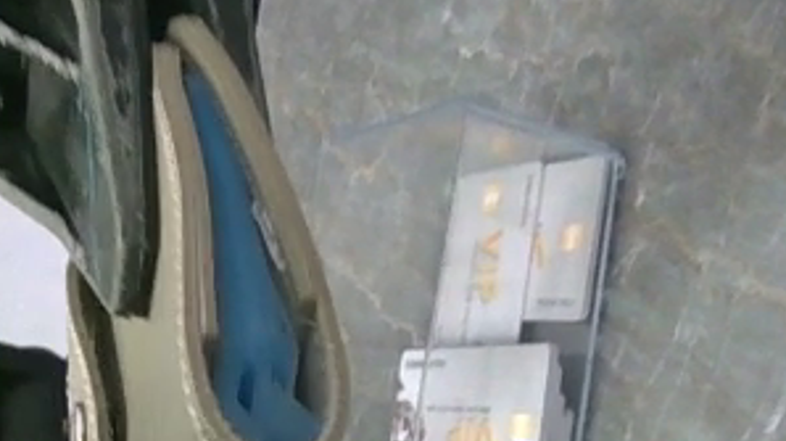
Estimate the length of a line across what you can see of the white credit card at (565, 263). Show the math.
Real span ≈ 5.4 cm
Edges: (558, 321), (578, 159)
Span in pixels = √((578 - 558)² + (321 - 159)²) = 163 px
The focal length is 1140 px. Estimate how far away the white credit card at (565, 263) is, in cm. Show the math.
Distance from the camera = focal length × real span / span in pixels = 1140 × 5.4 / 163 = 37.8 cm
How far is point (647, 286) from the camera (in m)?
0.35
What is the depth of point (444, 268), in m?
0.44
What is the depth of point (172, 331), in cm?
13.4
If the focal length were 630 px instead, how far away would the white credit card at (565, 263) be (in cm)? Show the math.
Distance from the camera = focal length × real span / span in pixels = 630 × 5.4 / 163 = 20.9 cm
